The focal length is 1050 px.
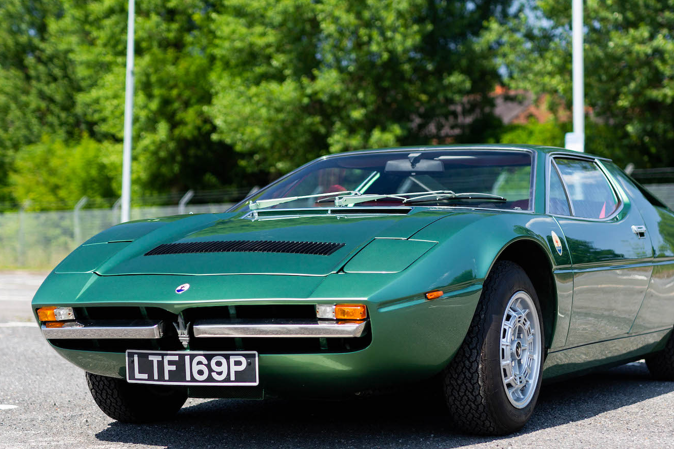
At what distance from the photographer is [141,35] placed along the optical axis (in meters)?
31.5

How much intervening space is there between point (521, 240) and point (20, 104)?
3805 centimetres

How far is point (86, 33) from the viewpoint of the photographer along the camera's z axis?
35.0 metres

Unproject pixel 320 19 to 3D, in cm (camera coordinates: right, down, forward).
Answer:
(-38, -483, 2485)

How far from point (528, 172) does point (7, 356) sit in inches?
180

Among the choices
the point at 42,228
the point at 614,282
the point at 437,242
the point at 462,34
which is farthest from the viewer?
the point at 42,228

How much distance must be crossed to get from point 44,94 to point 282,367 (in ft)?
124

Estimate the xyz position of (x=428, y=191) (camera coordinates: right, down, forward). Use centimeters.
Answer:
(44, -16, 508)

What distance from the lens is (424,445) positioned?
423 cm

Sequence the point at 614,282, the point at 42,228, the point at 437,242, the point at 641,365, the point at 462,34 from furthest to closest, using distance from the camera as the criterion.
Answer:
1. the point at 42,228
2. the point at 462,34
3. the point at 641,365
4. the point at 614,282
5. the point at 437,242

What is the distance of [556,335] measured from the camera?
474 cm

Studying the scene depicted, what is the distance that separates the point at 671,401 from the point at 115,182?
30.6m

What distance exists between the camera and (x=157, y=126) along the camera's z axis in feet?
102

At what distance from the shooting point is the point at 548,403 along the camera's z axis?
536 cm

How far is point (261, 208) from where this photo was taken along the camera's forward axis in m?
5.25

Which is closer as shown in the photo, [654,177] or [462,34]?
[654,177]

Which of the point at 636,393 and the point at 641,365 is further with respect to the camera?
the point at 641,365

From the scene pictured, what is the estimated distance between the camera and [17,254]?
32417 millimetres

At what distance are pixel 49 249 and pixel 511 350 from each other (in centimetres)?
2861

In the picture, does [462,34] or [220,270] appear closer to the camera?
[220,270]

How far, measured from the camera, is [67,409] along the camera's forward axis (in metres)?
5.48

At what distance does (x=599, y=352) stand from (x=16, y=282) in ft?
67.1

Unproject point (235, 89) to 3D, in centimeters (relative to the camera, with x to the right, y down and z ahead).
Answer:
(-262, -351, 2749)
